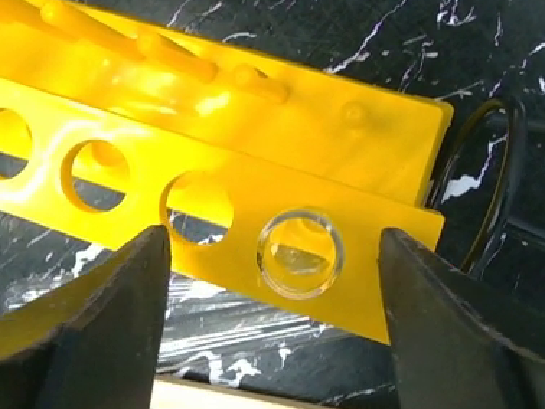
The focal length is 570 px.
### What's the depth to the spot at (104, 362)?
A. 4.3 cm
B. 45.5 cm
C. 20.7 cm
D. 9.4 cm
D

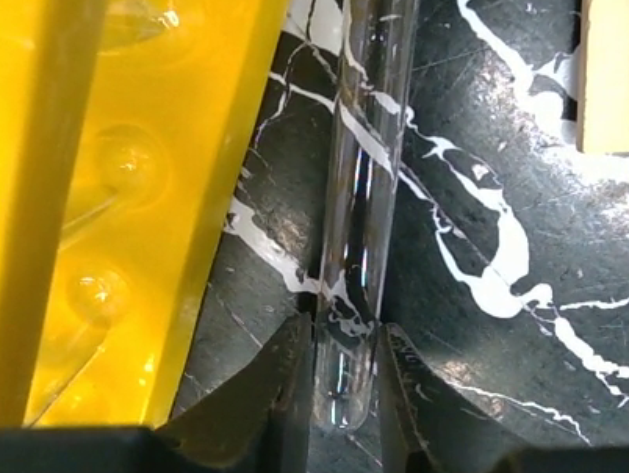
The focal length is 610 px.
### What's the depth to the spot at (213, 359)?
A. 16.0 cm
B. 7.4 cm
A

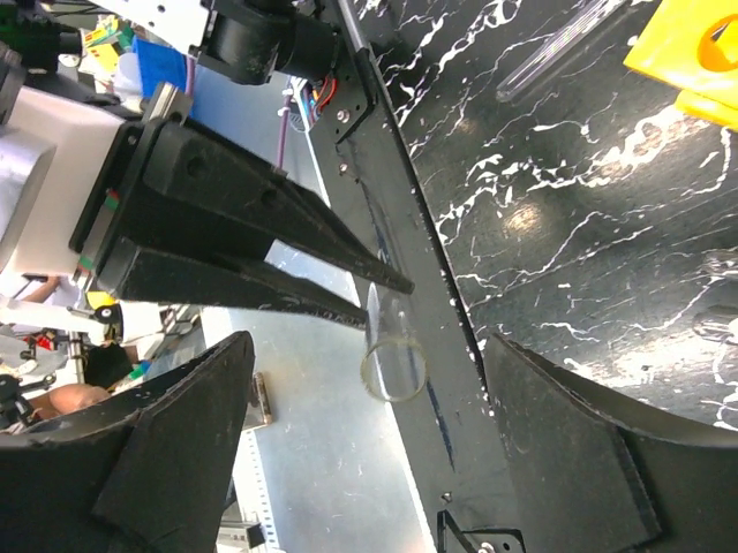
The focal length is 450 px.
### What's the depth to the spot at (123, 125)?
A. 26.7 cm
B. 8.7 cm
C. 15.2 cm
C

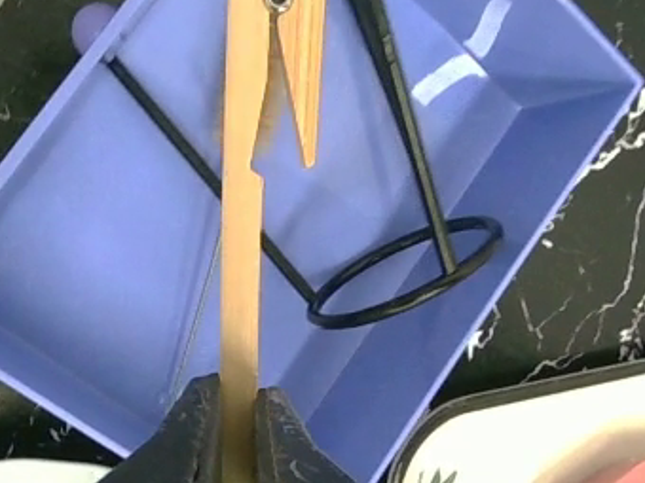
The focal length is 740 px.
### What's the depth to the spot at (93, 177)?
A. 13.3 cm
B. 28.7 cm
B

